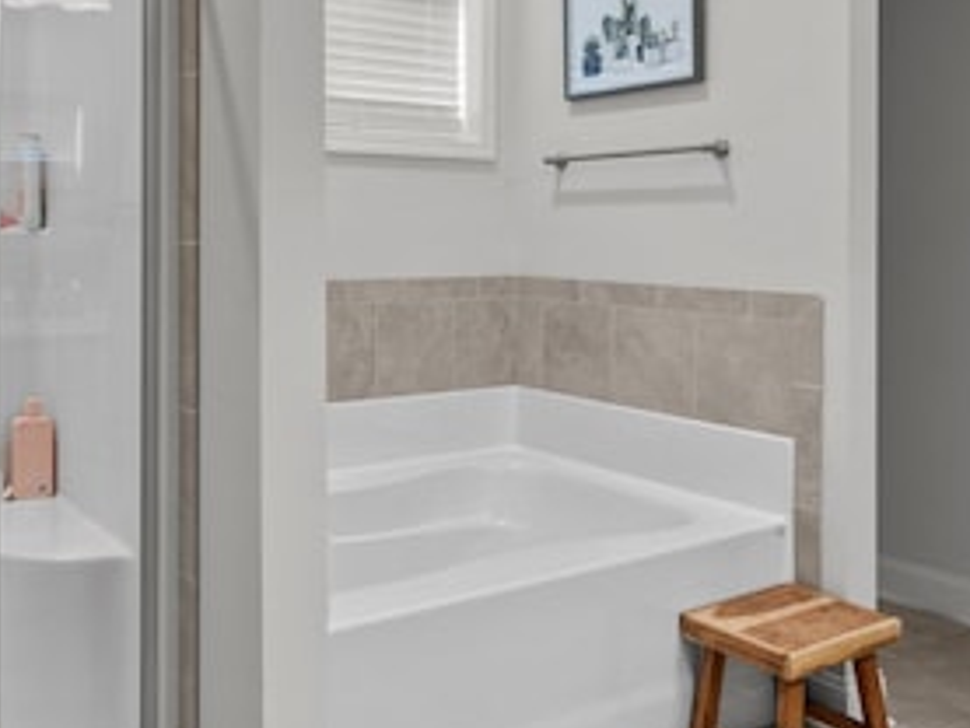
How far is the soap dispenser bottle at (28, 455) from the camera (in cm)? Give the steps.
Edge pixels: (32, 397), (31, 500)
Actual size ~ 18.1 cm
Size in pixels = sqrt((32 - 31)**2 + (500 - 397)**2) = 103 px
Focal length ~ 1070 px
Distance = focal length * actual size / size in pixels = 1070 * 18.1 / 103 = 188.0 cm
